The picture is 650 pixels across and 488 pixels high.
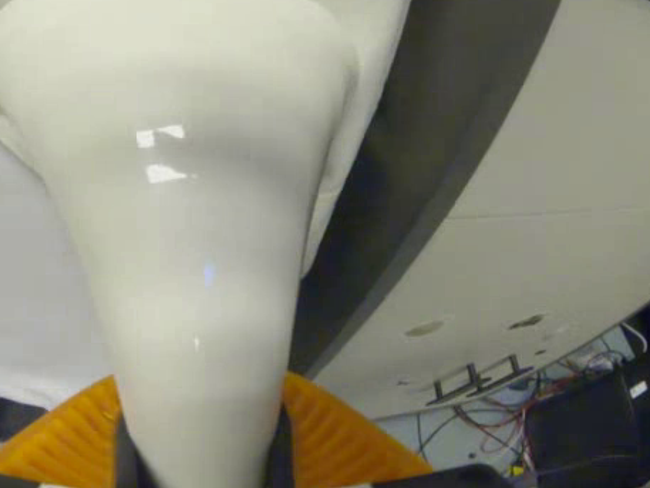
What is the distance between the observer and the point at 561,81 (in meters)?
0.151

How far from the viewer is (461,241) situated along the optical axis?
250mm

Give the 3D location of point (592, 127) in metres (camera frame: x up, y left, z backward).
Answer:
(0.053, -0.127, -0.178)

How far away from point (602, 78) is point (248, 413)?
18.6 cm

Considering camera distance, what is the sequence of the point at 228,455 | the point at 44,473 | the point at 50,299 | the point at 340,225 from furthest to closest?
the point at 340,225 → the point at 50,299 → the point at 228,455 → the point at 44,473

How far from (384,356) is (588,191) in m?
0.275

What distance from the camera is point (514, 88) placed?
15.1 cm

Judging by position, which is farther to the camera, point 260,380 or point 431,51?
point 431,51

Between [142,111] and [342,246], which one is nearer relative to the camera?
[142,111]

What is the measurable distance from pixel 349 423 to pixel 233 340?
0.043m

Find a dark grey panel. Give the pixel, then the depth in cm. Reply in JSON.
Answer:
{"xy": [461, 87], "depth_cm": 17.1}

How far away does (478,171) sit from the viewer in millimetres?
194

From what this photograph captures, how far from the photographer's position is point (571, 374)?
1.044m

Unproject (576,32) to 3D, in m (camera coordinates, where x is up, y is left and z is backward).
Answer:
(0.079, -0.097, -0.129)

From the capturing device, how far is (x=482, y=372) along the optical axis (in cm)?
59.4

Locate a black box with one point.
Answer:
(582,443)

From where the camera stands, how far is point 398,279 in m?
0.286

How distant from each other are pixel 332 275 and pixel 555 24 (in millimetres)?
245

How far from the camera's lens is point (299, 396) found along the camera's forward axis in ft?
0.420
